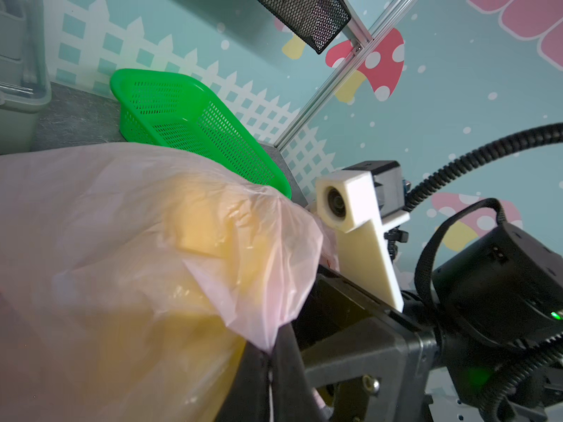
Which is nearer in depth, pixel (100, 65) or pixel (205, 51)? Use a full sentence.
For pixel (100, 65) versus pixel (205, 51), closer to the camera is pixel (100, 65).
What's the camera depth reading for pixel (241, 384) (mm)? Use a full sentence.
Looking through the camera, pixel (241, 384) is about 63 millimetres away.
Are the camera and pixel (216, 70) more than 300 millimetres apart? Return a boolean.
true
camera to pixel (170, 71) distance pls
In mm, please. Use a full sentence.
In this image, the depth of pixel (170, 71) is roughly 540 millimetres.
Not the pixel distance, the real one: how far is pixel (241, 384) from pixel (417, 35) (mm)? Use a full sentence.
The distance of pixel (241, 384) from pixel (417, 35) is about 888 millimetres.
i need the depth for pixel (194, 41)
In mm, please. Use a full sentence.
Along the camera's viewing axis, pixel (194, 41) is 516 millimetres out.
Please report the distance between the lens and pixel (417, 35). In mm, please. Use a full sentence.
The distance from the camera to pixel (417, 35) comes out to 676 millimetres.
